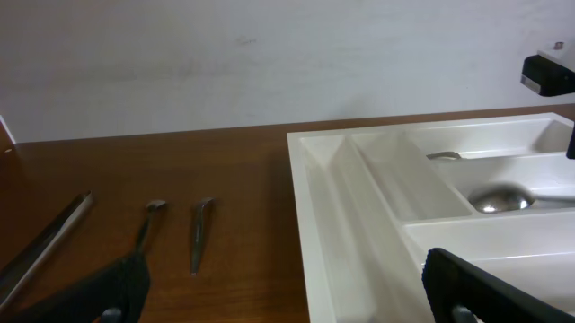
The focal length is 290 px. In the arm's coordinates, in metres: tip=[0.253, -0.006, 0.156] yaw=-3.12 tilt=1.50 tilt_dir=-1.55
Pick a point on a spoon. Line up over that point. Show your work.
Spoon: at (498, 197)
Where the gripper would land: below the picture
Error right in the picture: about 0.259 m
Error up in the picture: about 0.229 m
Picture right, in the arm's axes = (cos(yaw), sin(yaw)) = (cos(-3.12), sin(-3.12)) = (-1.000, -0.022)
Picture up, in the arm's axes = (-sin(yaw), cos(yaw)) = (0.022, -1.000)
Move = error right * picture right + error up * picture up = 0.259 * (-1.000, -0.022) + 0.229 * (0.022, -1.000) = (-0.254, -0.235) m
Target = tip + move = (0.253, -0.006) + (-0.254, -0.235) = (-0.001, -0.241) m
Distance to move = sqrt((-0.254)^2 + (-0.235)^2) = 0.346 m
Lined up to begin with (within 0.02 m)? 0.346 >= 0.02, so no
